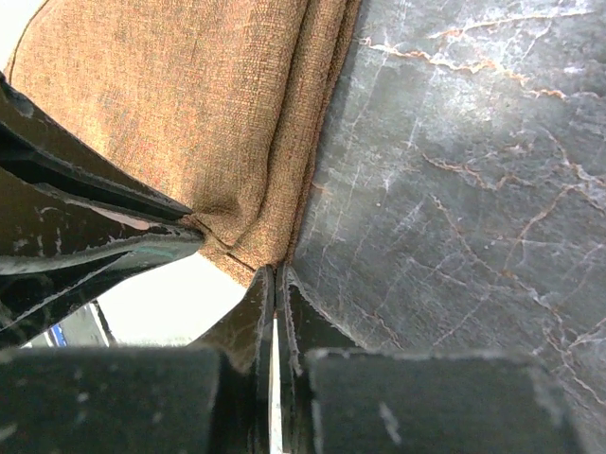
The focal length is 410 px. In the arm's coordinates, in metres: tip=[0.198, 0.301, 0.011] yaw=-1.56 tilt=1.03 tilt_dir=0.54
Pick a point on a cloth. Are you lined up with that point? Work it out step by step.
Cloth: pixel (187, 84)
Spot straight below the gripper: (276, 274)
Gap right in the picture: about -0.038 m
Gap up in the picture: about 0.072 m
Picture right, in the arm's axes = (cos(yaw), sin(yaw)) = (cos(-1.56), sin(-1.56)) = (0.011, -1.000)
Picture up, in the arm's axes = (-sin(yaw), cos(yaw)) = (1.000, 0.011)
Move = gap right * picture right + gap up * picture up = -0.038 * (0.011, -1.000) + 0.072 * (1.000, 0.011) = (0.072, 0.039) m
New position = tip + move = (0.198, 0.301) + (0.072, 0.039) = (0.270, 0.340) m
Length of the move = sqrt(0.072^2 + 0.039^2) = 0.082 m
Lined up (within 0.02 m)? 0.082 >= 0.02, so no
